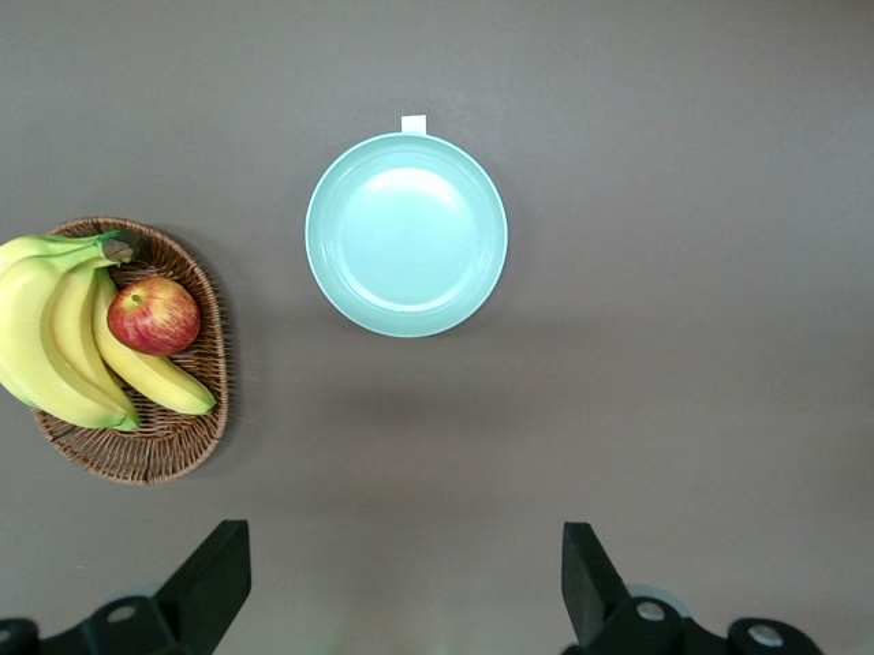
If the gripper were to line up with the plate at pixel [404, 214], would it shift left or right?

My answer: left.

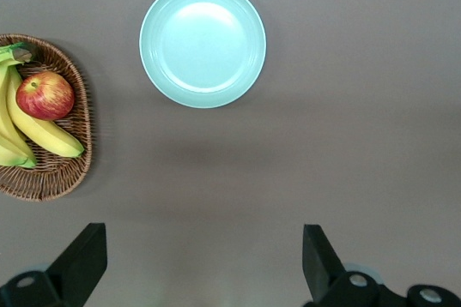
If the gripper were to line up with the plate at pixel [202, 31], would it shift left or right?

My answer: left.

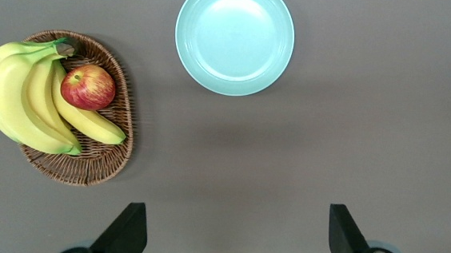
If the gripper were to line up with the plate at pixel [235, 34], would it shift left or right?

My answer: left.

